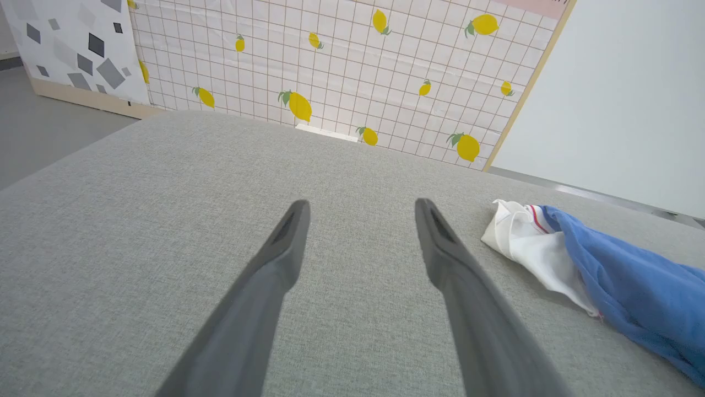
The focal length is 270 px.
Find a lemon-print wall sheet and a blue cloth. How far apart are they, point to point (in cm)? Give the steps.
Lemon-print wall sheet: pixel (400, 73), depth ≈ 81.1 cm
Blue cloth: pixel (645, 288), depth ≈ 19.1 cm
Difference in the image plane ≈ 43.0 cm
Depth difference = 81.1 − 19.1 = 62.0 cm
Total distance = √(difference in the image plane² + depth difference²) = √(43.0² + 62.0²) = 75.5 cm
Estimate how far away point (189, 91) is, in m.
0.939
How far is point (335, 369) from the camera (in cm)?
15.9
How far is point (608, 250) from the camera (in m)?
0.209
